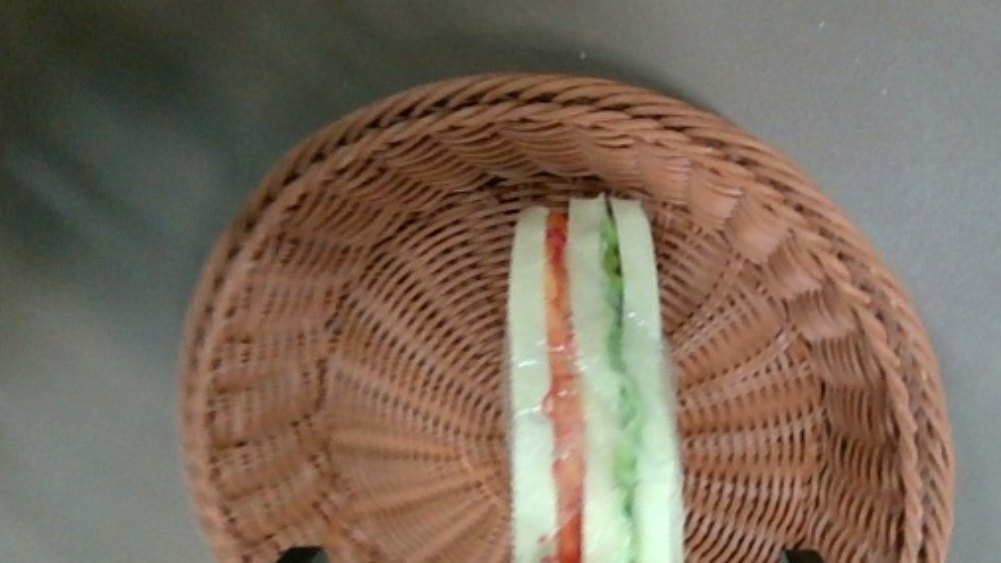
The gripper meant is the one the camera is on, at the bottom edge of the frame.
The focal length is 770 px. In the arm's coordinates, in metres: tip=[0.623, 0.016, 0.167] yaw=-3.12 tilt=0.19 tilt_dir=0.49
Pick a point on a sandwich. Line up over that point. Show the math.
Sandwich: at (589, 425)
Where the gripper would land: (610, 441)
Gap right in the image: about -0.007 m
Gap up in the image: about 0.002 m
Image right, in the arm's axes = (cos(yaw), sin(yaw)) = (cos(-3.12), sin(-3.12)) = (-1.000, -0.022)
Image up, in the arm's axes = (-sin(yaw), cos(yaw)) = (0.022, -1.000)
Move = gap right * image right + gap up * image up = -0.007 * (-1.000, -0.022) + 0.002 * (0.022, -1.000) = (0.007, -0.002) m
Target = tip + move = (0.623, 0.016) + (0.007, -0.002) = (0.630, 0.014) m
Length of the move = sqrt(0.007^2 + (-0.002)^2) = 0.007 m
Lined up before moving (within 0.02 m)? 0.007 < 0.02, so yes
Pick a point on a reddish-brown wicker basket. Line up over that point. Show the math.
Reddish-brown wicker basket: at (279, 366)
Where the gripper would land: (610, 441)
Gap right in the image: about -0.153 m
Gap up in the image: about -0.008 m (as if seen from straight overhead; perspective puts the point's pixel above the landing spot)
Image right, in the arm's axes = (cos(yaw), sin(yaw)) = (cos(-3.12), sin(-3.12)) = (-1.000, -0.022)
Image up, in the arm's axes = (-sin(yaw), cos(yaw)) = (0.022, -1.000)
Move = gap right * image right + gap up * image up = -0.153 * (-1.000, -0.022) + (-0.008) * (0.022, -1.000) = (0.153, 0.011) m
Target = tip + move = (0.623, 0.016) + (0.153, 0.011) = (0.776, 0.027) m
Length of the move = sqrt(0.153^2 + 0.011^2) = 0.153 m
Lined up before moving (within 0.02 m)? 0.153 >= 0.02, so no
